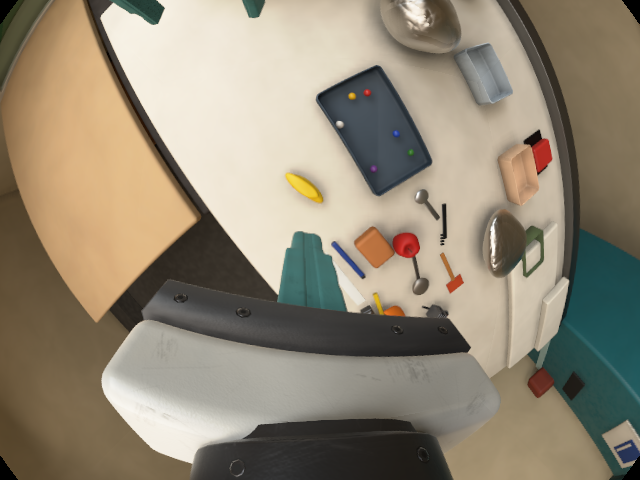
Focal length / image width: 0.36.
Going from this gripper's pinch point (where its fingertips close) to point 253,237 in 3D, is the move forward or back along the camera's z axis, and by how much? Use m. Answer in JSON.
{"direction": "forward", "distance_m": 0.270}

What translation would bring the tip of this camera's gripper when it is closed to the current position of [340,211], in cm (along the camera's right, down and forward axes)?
(5.2, -6.1, 26.4)

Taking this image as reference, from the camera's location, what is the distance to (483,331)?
2.094 feet

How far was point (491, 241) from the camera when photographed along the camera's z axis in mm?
432

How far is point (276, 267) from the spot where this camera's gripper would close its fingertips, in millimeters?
312

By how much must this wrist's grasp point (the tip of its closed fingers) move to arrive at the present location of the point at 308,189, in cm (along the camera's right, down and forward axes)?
(-0.8, -9.5, 22.1)

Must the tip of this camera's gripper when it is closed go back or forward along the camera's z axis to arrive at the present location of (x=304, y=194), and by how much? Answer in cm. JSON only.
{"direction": "forward", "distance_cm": 22.4}

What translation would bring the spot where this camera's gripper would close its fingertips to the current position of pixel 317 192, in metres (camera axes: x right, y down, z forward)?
(0.008, -0.091, 0.229)

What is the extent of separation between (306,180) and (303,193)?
2.5 cm

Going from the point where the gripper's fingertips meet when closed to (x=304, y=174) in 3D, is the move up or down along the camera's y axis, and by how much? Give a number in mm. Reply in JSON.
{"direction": "up", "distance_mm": 126}

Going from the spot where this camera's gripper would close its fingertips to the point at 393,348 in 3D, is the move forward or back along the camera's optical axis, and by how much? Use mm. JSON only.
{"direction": "back", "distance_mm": 122}

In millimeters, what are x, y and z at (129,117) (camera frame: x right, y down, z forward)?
(-489, -315, 395)

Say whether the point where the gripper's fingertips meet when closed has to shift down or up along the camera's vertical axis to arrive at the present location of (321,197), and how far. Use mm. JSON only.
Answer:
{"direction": "up", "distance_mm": 83}

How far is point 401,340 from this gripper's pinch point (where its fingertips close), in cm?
12.7

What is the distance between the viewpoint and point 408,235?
0.43m

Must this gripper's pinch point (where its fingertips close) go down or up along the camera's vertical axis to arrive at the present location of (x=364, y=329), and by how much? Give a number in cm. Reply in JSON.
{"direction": "down", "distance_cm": 2.3}

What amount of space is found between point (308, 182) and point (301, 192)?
0.02 m

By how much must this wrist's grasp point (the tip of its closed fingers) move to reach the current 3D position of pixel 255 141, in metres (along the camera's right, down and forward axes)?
(-0.106, -0.185, 0.203)

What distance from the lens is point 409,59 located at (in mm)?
342

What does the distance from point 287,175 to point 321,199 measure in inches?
3.00
